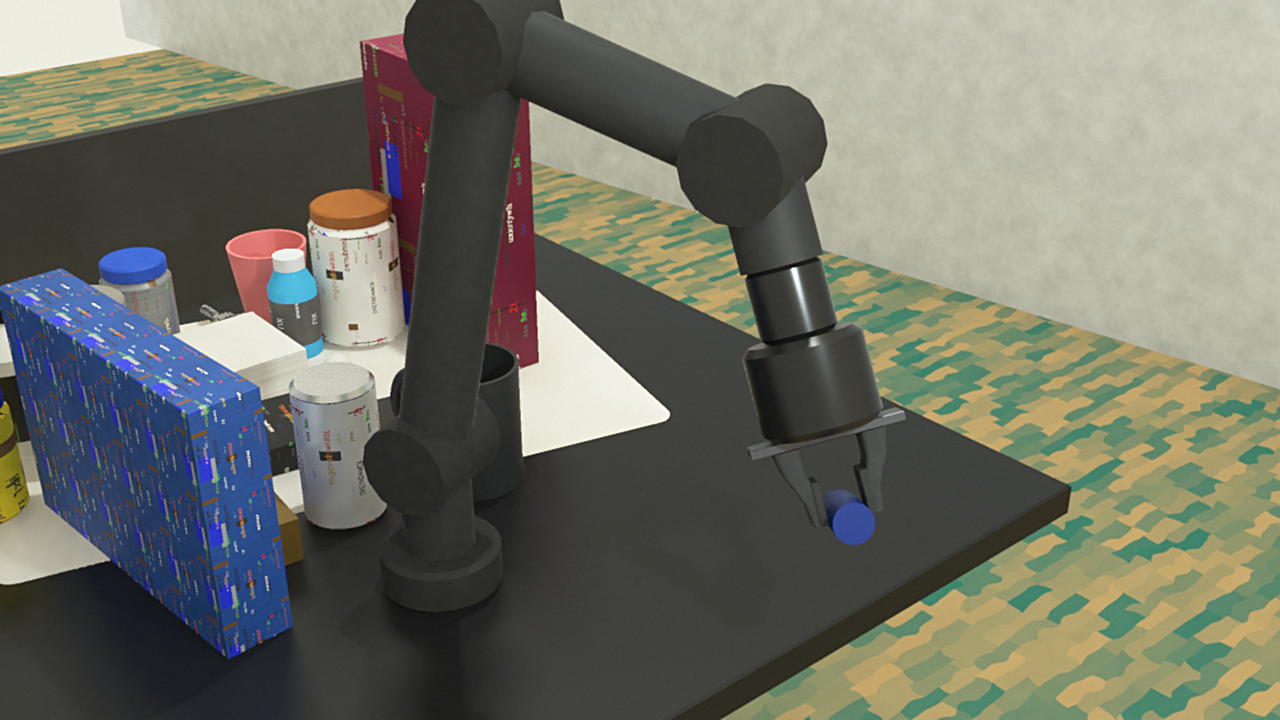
Input: Can you tell how far the box located at (151, 456) is from the camera? Measure in metres. Roughly is fine.
Output: 1.0
Input: How far does the camera sit from the can located at (335, 443)? Measure in metres. Roughly is fine.
Output: 1.1
Input: How far is the jar located at (356, 268) from me, looking through this camera? Measure in metres. Roughly is fine.
Output: 1.4
